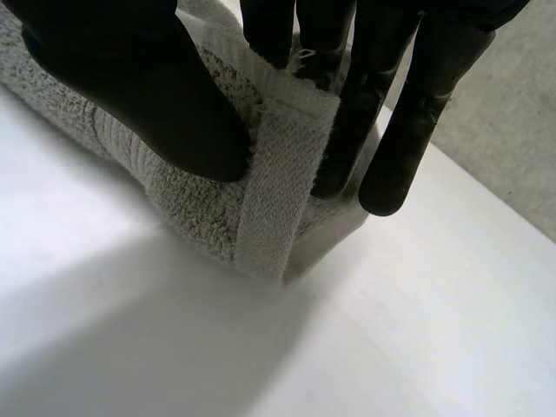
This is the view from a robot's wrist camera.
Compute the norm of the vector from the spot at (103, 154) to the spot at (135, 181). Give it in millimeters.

21

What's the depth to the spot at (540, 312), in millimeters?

330

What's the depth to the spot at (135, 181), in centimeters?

18.1

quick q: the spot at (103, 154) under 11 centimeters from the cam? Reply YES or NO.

NO

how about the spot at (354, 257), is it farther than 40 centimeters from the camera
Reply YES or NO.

NO

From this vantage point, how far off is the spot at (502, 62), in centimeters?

55.3

